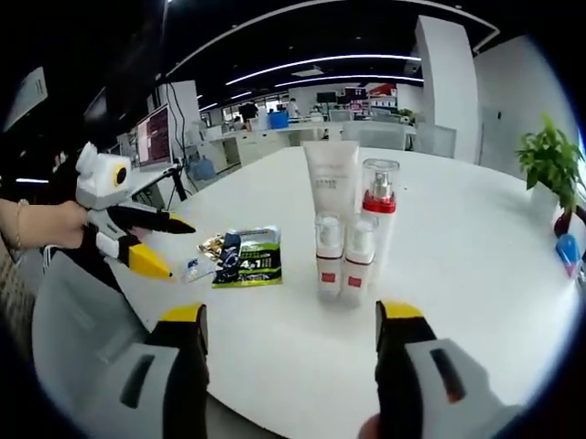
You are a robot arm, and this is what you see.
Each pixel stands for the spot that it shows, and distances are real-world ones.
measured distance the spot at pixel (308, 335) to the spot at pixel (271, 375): 2.6 in
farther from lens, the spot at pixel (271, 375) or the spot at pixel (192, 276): The spot at pixel (192, 276)
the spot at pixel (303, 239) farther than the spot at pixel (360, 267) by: 7.0 in
